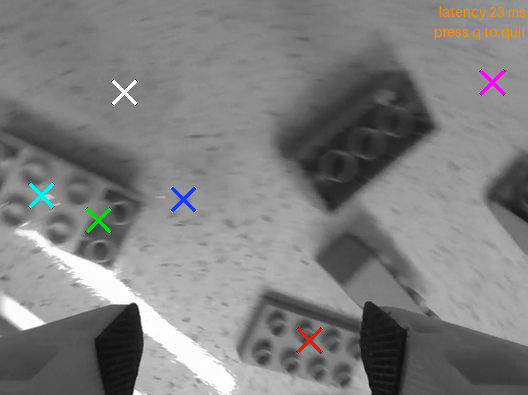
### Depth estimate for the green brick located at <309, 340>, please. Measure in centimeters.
19.7

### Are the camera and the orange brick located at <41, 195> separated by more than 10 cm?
Yep

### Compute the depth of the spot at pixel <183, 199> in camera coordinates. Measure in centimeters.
17.4

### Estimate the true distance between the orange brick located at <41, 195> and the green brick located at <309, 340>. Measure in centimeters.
13.7

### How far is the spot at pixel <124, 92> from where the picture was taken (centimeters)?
15.6

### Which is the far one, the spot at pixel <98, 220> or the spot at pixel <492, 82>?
spot at pixel <492, 82>

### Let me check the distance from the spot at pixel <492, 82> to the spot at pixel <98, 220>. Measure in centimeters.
20.3

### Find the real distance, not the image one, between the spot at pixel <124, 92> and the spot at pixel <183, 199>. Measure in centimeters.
5.2

